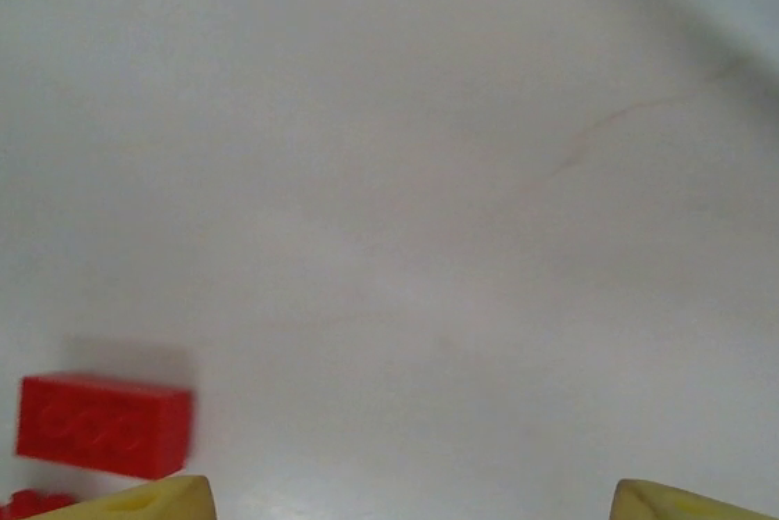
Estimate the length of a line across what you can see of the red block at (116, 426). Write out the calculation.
Physical size ≈ 6.7 cm
Edge pixels: (20, 413), (189, 437)
Size in pixels = √((189 − 20)² + (437 − 413)²) = 171 px
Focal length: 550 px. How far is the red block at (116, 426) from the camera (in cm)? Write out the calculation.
Depth = focal length × physical size / size in pixels = 550 × 6.7 / 171 = 21.5 cm
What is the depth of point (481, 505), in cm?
19.7
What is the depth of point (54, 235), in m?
0.235
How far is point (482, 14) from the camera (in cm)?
19.7
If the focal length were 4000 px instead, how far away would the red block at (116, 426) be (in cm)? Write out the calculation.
Depth = focal length × physical size / size in pixels = 4000 × 6.7 / 171 = 156.7 cm
